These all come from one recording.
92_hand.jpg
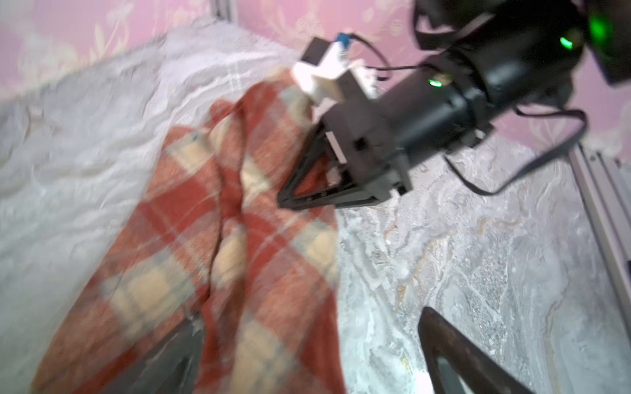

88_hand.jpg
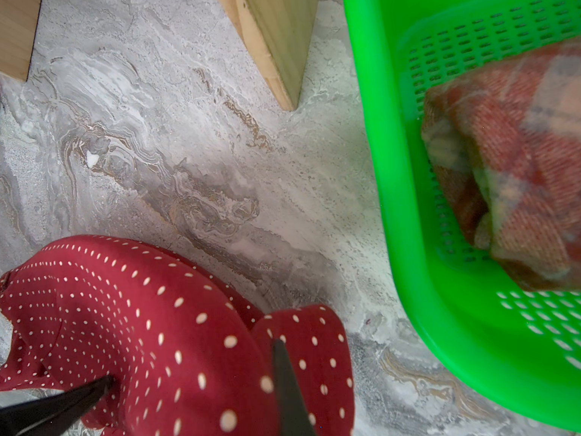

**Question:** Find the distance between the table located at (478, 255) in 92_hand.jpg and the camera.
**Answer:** Close to 9.5 in.

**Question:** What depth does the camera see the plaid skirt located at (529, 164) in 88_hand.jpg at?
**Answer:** Roughly 5.5 in from the viewpoint.

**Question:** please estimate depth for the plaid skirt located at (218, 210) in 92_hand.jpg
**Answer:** The camera is 8.8 in from the plaid skirt located at (218, 210) in 92_hand.jpg.

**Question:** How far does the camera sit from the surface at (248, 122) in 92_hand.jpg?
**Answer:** Roughly 8.2 in from the viewpoint.

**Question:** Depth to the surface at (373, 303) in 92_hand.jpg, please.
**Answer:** 7.8 in, roughly.

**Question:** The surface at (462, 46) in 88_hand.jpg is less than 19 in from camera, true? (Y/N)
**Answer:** Y.

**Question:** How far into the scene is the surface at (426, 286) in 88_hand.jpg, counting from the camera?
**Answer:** About 5.3 in.

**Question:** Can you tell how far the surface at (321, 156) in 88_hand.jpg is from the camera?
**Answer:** The surface at (321, 156) in 88_hand.jpg sits about 9.2 in away.

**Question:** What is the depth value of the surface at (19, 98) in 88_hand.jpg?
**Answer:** It's about 12.3 in away.

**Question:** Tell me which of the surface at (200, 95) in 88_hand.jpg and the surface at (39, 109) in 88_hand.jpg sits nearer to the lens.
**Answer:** The surface at (200, 95) in 88_hand.jpg.

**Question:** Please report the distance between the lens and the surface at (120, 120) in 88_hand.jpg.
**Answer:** It's 10.9 in away.

